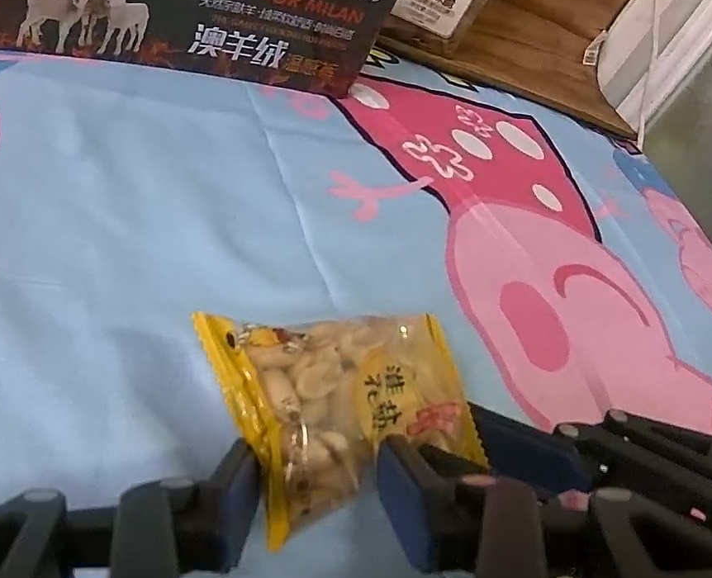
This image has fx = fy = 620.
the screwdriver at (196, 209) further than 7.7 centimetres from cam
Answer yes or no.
I don't see the screwdriver anywhere in the frame.
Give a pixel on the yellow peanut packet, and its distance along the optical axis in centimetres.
(338, 396), 15.0 centimetres
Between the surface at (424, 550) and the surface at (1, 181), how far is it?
17.5 centimetres
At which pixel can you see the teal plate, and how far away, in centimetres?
I can't find the teal plate in this picture.
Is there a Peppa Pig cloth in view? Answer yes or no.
yes
